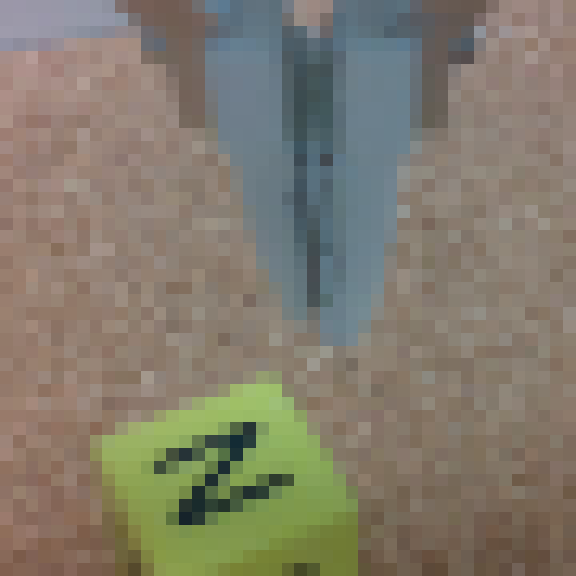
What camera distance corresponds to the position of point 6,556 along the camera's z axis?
0.271 meters

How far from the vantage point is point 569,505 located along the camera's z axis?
0.275 metres

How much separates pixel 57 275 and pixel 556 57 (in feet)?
0.534

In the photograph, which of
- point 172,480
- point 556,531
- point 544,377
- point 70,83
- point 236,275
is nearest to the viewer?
point 172,480

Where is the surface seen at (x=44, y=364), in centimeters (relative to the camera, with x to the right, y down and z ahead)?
(-5.5, 1.7, 30.9)

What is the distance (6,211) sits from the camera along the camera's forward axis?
34.9 centimetres

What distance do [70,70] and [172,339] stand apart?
11.7cm

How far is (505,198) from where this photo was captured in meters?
0.348

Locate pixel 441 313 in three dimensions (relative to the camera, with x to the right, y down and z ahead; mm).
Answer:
(36, 6, 317)

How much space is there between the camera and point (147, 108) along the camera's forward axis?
0.382 metres

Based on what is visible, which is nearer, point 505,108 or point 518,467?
point 518,467

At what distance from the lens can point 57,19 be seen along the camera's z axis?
1.326 ft

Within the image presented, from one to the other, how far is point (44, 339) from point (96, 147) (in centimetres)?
7.4

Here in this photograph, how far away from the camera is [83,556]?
270 mm

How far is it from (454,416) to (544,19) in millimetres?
166

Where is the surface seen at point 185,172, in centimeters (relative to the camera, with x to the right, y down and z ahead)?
(-2.7, -3.1, 36.0)

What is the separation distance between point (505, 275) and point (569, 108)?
0.073 metres

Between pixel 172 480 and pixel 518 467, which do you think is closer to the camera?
pixel 172 480

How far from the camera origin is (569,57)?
39.4cm

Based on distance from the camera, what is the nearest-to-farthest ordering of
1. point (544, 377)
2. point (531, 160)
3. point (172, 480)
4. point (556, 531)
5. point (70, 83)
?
point (172, 480) < point (556, 531) < point (544, 377) < point (531, 160) < point (70, 83)

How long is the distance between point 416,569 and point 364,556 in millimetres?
11

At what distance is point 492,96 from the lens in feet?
1.251

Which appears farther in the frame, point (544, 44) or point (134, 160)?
point (544, 44)
